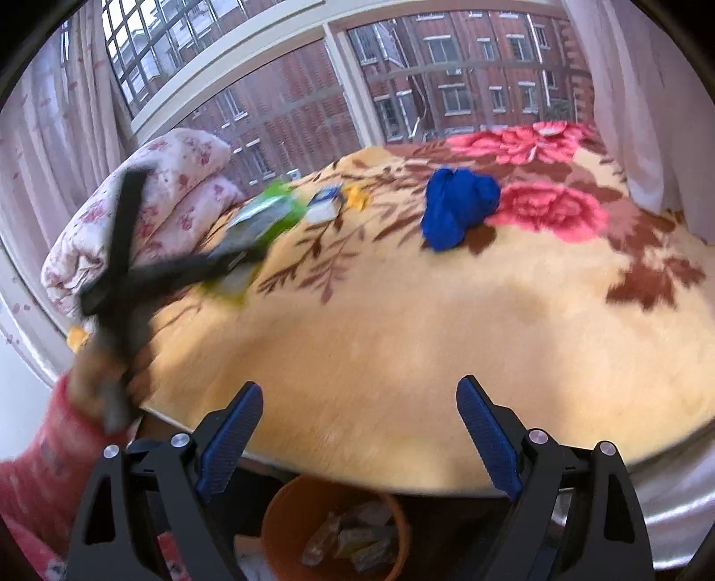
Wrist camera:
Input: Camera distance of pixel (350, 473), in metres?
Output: 0.175 m
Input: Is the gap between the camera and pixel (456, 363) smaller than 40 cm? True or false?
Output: true
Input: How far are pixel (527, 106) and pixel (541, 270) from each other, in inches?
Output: 25.8 in
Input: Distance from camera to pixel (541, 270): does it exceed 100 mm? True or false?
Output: true
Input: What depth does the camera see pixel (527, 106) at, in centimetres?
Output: 50.3 cm
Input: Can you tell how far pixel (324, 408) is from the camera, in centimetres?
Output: 19.6 cm
